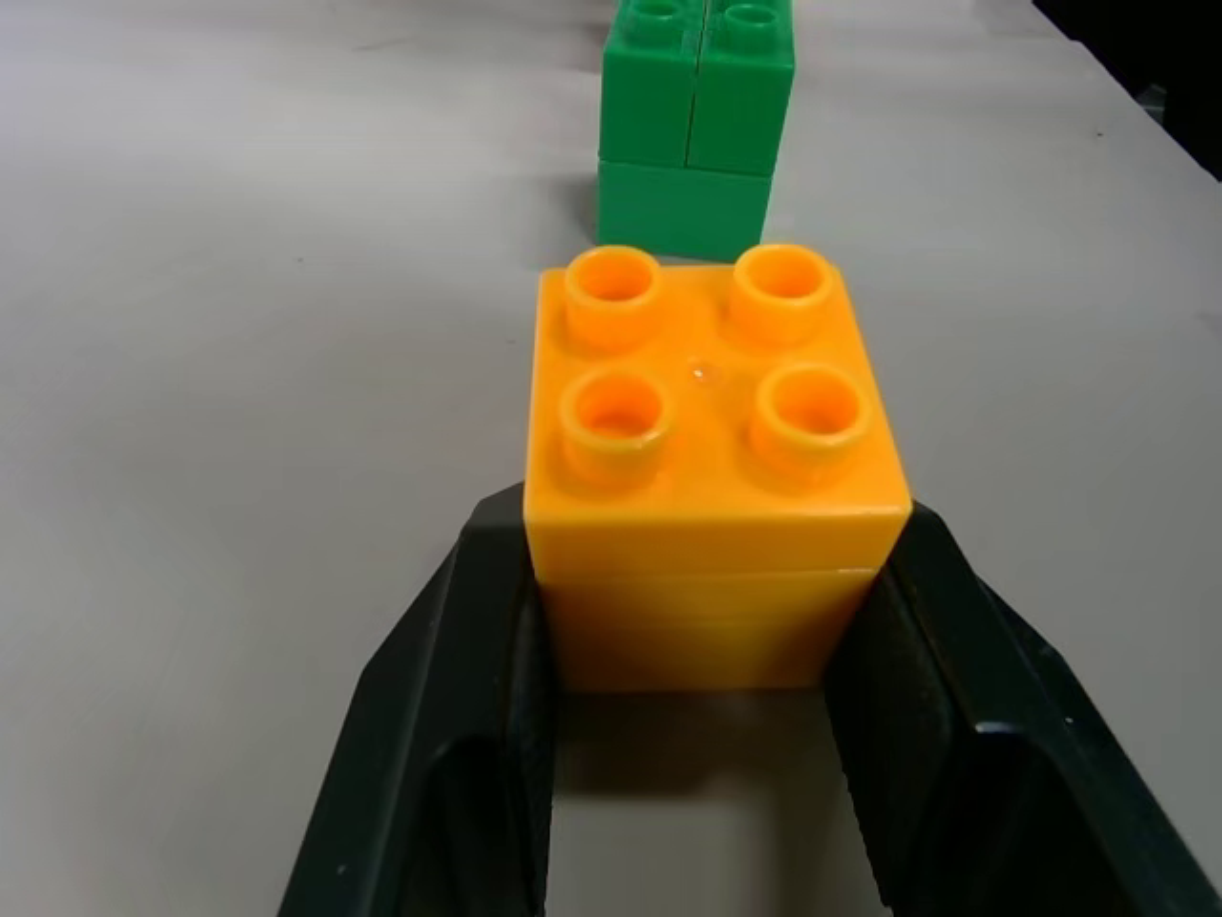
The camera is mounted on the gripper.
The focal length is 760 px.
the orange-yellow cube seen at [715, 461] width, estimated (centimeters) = 3.3
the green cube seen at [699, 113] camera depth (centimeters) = 12.3
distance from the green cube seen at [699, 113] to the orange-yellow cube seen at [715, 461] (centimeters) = 8.1
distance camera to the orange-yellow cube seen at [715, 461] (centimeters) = 6.6
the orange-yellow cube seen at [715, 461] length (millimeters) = 47
